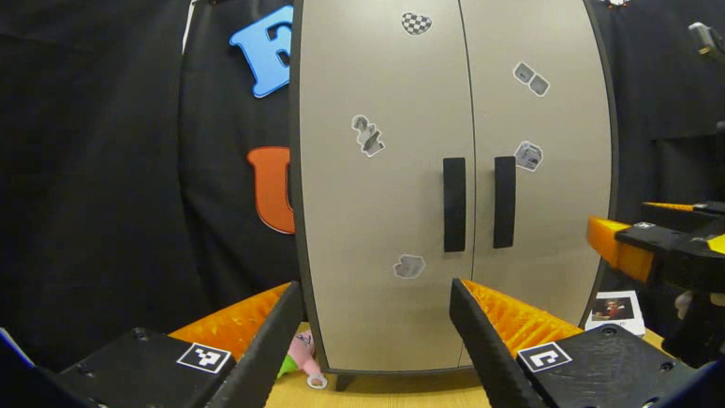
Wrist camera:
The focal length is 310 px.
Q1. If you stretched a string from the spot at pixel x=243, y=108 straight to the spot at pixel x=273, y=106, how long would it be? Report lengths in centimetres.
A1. 11.3 centimetres.

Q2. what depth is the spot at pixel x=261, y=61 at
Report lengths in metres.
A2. 0.846 metres.

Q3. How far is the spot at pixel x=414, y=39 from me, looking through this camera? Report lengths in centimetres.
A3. 39.9 centimetres.

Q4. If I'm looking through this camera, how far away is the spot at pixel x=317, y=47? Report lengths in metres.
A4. 0.420 metres.

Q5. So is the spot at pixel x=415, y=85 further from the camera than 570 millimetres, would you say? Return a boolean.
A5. False

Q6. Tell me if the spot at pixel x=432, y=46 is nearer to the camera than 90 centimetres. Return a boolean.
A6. True

